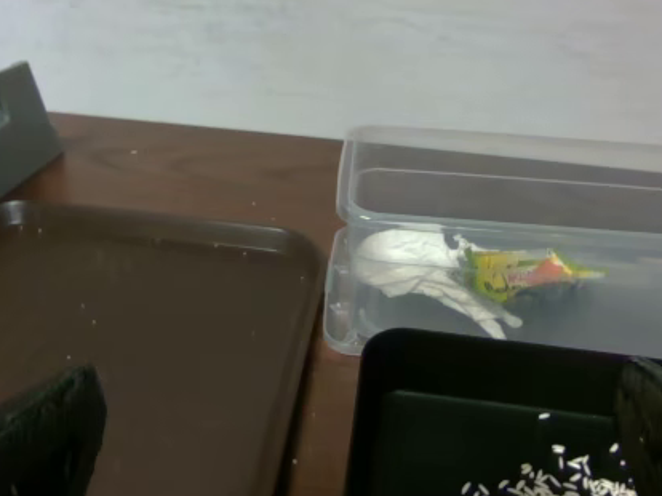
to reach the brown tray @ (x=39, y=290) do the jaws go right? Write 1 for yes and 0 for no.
0
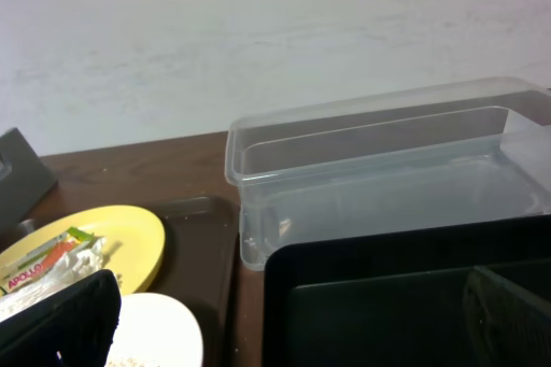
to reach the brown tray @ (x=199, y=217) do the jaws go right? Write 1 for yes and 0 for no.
0
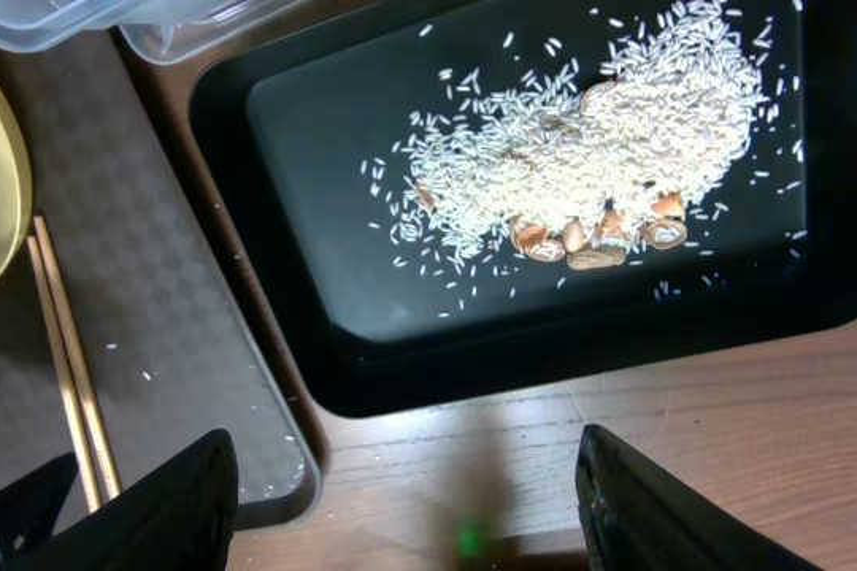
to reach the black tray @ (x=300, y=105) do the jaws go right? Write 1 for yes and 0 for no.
0
